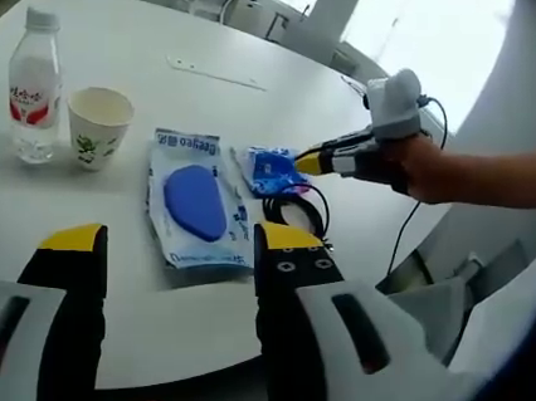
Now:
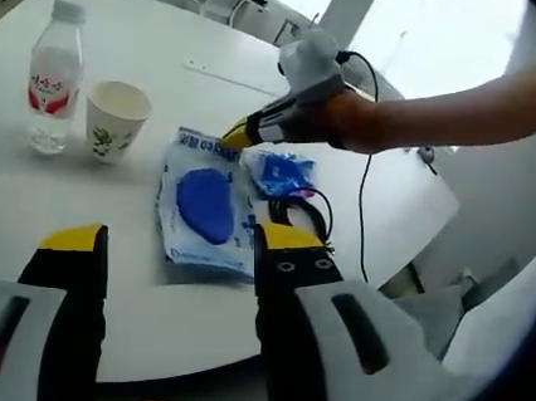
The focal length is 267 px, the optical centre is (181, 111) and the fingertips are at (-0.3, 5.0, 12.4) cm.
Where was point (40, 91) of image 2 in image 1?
[20, 102]
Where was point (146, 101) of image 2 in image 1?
[128, 105]
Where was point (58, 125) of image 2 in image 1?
[41, 134]
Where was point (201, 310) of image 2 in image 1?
[198, 309]
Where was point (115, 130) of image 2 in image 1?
[97, 137]
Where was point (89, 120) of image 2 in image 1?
[72, 127]
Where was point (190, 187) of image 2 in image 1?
[177, 186]
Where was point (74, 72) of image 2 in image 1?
[52, 81]
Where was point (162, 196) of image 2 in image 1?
[152, 202]
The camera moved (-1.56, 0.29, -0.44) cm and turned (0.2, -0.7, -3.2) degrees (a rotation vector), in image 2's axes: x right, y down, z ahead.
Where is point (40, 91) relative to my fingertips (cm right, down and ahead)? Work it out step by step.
Match in image 1: (20, 102)
Lens distortion: too large to triangulate
Depth ≈ 22.7 cm
Right of the camera ≈ -13.3 cm
Down from the camera ≈ -2.0 cm
Offset = (right, down, depth) − fingertips = (-13.3, -2.0, 22.7) − (-0.3, 5.0, 12.4) = (-13.0, -7.0, 10.3) cm
Between the fingers? no
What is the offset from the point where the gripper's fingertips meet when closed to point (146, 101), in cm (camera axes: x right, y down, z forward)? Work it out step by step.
Match in image 1: (128, 105)
Lens distortion: small
With the camera's turn undone = (128, 105) rotated by (-0.2, 0.7, 3.2) degrees = (132, 103)
Disparity in x = 132 − 146 = -14 px
Pixels from centre = 132 − 181 = -49 px
Depth = (focal length × move right − pixels from centre × move ahead) / disparity = (267 × (-1.56) − (-49) × (-0.44)) / (-14) = (-416.52 − 21.56) / (-14) = -438.08 / (-14) = 31.3 cm
Right of the camera = (x − centre x) × depth / focal length = (146 − 181) × 31.3 / 267 = -4.1 cm
Down from the camera = (y − centre y) × depth / focal length = (101 − 111) × 31.3 / 267 = -1.2 cm
Offset = (right, down, depth) − fingertips = (-4.1, -1.2, 31.3) − (-0.3, 5.0, 12.4) = (-3.8, -6.2, 18.9) cm
Between the fingers? no
